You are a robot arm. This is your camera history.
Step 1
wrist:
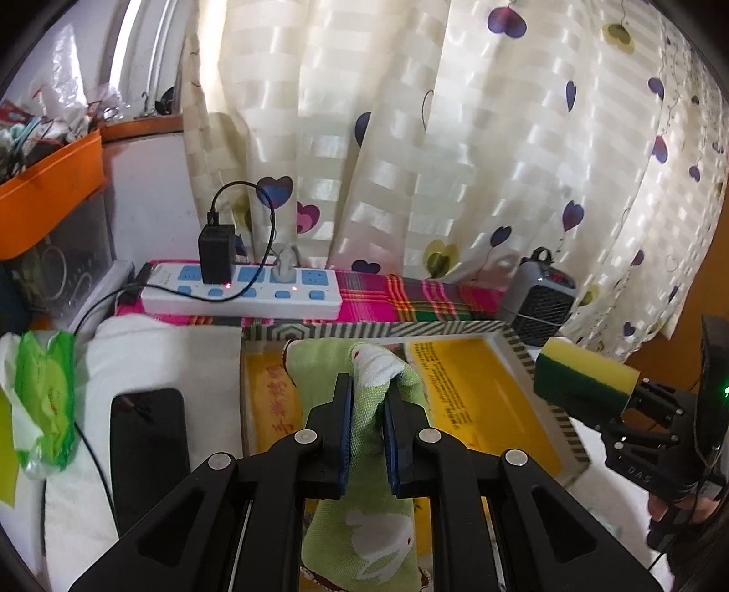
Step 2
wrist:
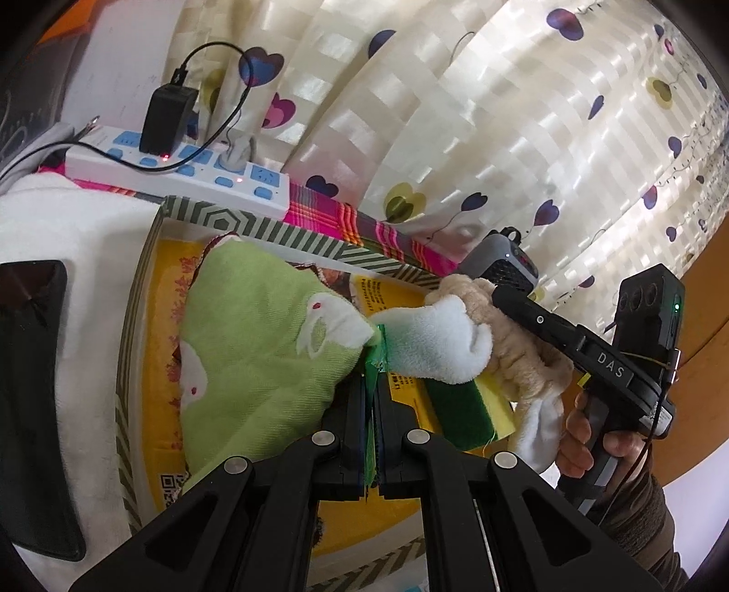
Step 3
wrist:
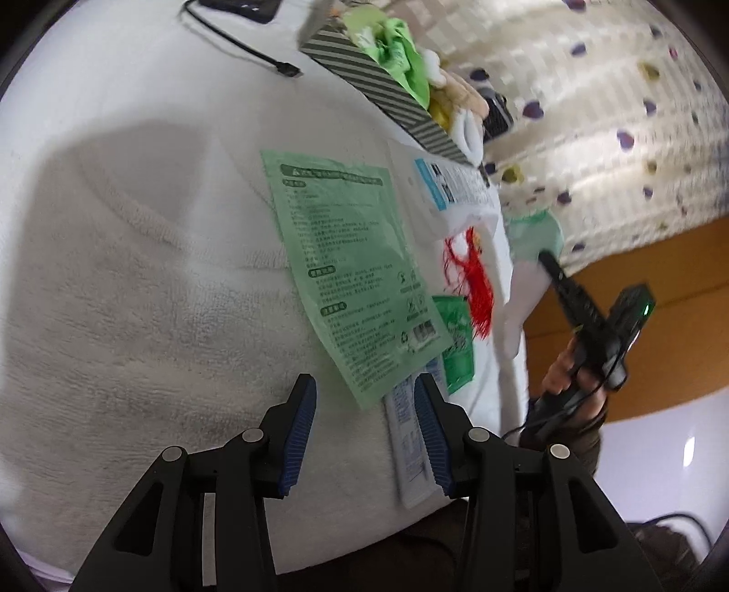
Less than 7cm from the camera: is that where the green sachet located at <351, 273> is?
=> no
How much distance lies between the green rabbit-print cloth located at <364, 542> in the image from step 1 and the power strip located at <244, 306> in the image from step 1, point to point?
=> ~27.8cm
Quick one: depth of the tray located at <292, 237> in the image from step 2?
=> ~20.4cm
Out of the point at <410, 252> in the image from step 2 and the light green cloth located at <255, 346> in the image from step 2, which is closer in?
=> the light green cloth located at <255, 346> in the image from step 2
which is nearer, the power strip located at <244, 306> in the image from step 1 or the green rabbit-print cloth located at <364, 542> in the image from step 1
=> the green rabbit-print cloth
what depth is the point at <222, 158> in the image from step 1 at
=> ~25.8cm
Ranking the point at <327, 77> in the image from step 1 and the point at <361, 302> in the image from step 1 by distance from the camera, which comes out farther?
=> the point at <361, 302> in the image from step 1
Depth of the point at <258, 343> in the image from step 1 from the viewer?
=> ~24.6cm
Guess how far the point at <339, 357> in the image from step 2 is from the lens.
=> ~10.5cm
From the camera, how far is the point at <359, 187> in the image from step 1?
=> ~31.7cm
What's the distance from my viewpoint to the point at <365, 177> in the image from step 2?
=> ~33.0cm
